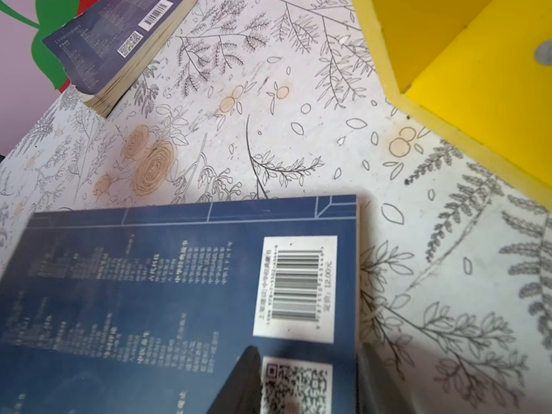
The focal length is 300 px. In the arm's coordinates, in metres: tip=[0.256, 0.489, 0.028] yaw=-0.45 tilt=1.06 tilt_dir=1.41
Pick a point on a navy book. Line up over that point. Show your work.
Navy book: at (138, 297)
Spot straight below the gripper: (305, 364)
Offset right in the image ≈ -0.073 m
Offset up in the image ≈ 0.024 m
Image right, in the arm's axes = (cos(yaw), sin(yaw)) = (cos(-0.45), sin(-0.45)) = (0.900, -0.435)
Image up, in the arm's axes = (-sin(yaw), cos(yaw)) = (0.435, 0.900)
Move = offset right · image right + offset up · image up = -0.073 · (0.900, -0.435) + 0.024 · (0.435, 0.900) = (-0.055, 0.053) m
New position = tip + move = (0.256, 0.489) + (-0.055, 0.053) = (0.201, 0.542) m
Distance to move = √((-0.055)² + 0.053²) = 0.076 m
Lined up already (within 0.02 m)? 0.076 ≥ 0.02, so no
